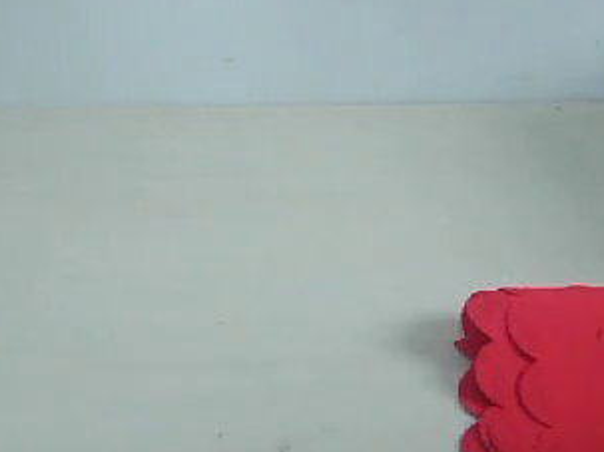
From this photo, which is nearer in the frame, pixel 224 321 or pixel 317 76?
pixel 224 321

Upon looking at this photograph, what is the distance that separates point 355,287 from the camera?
49.9cm

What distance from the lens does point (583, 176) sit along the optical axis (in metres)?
0.60

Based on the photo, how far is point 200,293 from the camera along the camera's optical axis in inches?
19.57

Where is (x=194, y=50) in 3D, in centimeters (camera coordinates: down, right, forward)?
(-11.7, -7.2, 67.0)

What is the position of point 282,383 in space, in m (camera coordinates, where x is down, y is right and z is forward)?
(0.071, -0.009, 0.436)

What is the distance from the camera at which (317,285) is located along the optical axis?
1.644 ft

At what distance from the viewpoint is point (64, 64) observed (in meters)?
0.67

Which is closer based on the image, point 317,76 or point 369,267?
point 369,267

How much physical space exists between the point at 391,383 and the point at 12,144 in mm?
327

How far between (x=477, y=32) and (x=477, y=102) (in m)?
0.05

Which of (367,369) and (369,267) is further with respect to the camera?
(369,267)

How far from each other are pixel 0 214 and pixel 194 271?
0.425 feet

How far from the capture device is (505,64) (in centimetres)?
68.3

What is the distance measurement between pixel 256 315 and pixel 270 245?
2.54 inches

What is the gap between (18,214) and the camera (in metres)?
0.57

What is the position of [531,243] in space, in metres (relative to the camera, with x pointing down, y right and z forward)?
(0.010, 0.126, 0.535)

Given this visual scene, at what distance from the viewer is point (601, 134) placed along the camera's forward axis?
0.65m

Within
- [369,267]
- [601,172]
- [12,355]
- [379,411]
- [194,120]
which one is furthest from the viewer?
[194,120]

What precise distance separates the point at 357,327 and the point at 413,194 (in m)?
0.14

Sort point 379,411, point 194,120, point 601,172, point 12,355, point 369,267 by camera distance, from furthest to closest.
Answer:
point 194,120, point 601,172, point 369,267, point 12,355, point 379,411

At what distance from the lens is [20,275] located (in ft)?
1.68

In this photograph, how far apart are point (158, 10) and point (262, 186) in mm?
149
